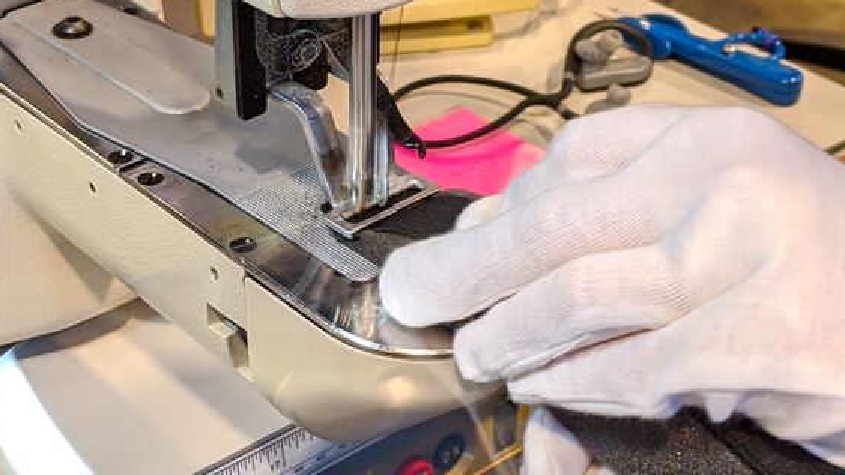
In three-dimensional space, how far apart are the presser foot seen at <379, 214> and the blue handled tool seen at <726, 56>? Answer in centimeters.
34.0 centimetres
